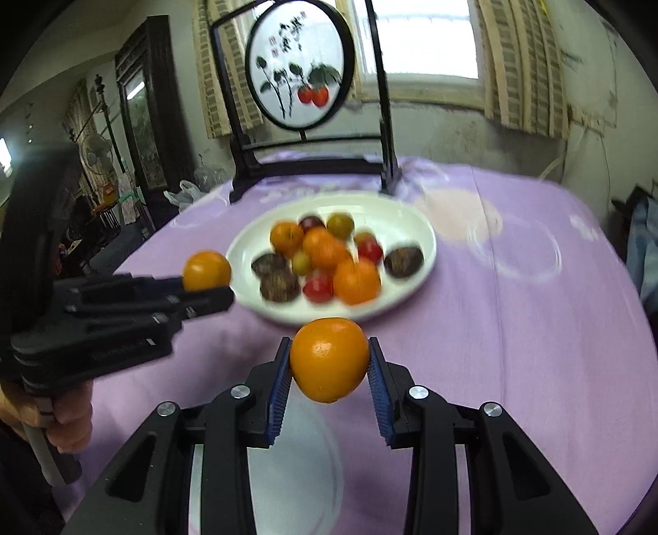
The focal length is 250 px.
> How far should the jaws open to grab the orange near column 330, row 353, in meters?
About 0.033 m across.
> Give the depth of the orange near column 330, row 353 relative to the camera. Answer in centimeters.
Roughly 9.7 cm from the viewpoint.
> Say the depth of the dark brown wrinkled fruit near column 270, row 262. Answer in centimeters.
Somewhere near 28.6 cm.
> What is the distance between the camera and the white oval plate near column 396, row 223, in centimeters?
Looks like 33.3 cm.
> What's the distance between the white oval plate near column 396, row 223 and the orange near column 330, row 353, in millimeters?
Straight line: 274 mm.
